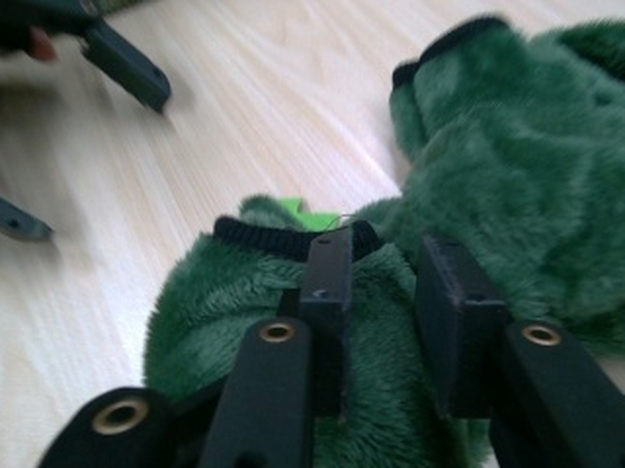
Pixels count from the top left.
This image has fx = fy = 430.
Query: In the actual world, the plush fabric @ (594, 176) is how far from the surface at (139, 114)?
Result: 207 mm
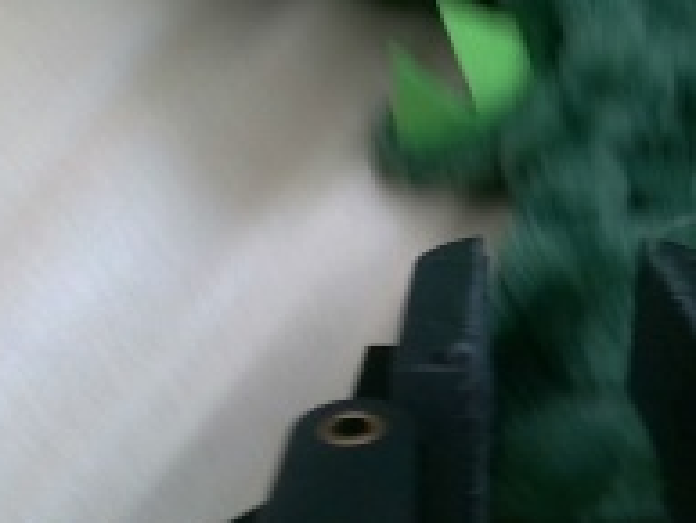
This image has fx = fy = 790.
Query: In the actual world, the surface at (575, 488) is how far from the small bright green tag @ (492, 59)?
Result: 79 mm
